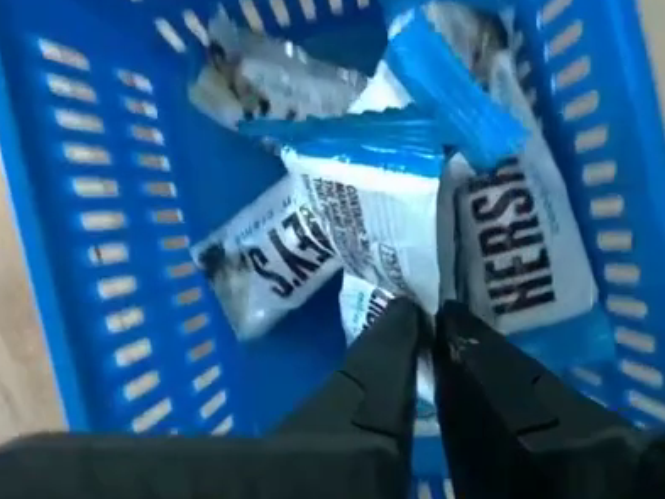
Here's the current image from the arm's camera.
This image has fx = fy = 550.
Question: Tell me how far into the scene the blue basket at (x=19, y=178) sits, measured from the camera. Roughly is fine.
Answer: About 4 in

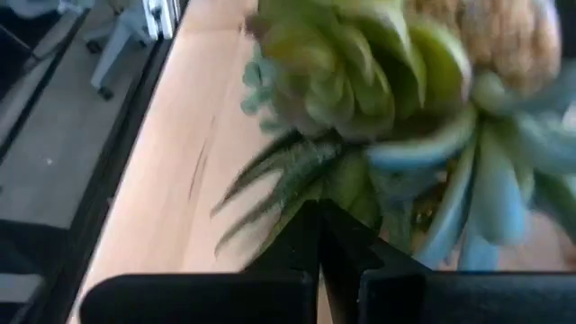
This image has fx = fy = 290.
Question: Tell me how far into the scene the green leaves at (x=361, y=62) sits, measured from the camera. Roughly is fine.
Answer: About 3 in

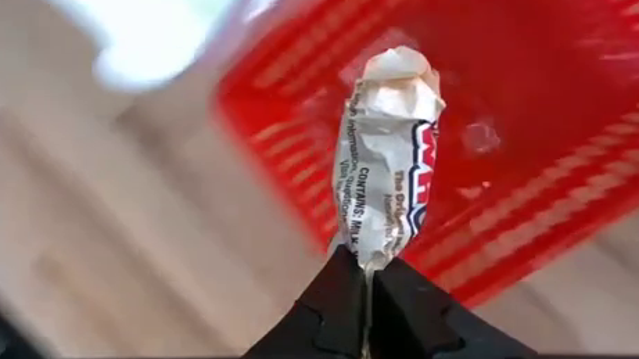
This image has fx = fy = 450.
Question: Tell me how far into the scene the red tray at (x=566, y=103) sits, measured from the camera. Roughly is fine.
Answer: About 7 in

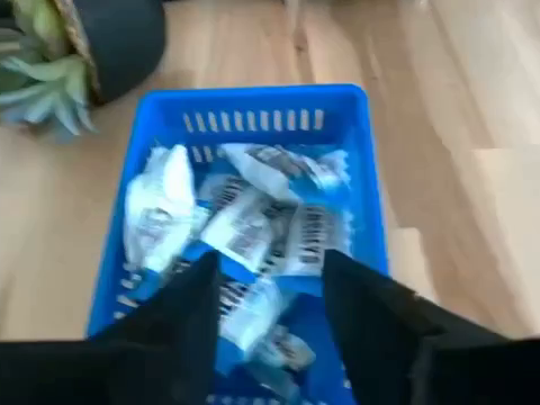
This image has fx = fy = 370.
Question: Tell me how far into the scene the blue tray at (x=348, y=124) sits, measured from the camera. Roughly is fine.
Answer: About 7 in

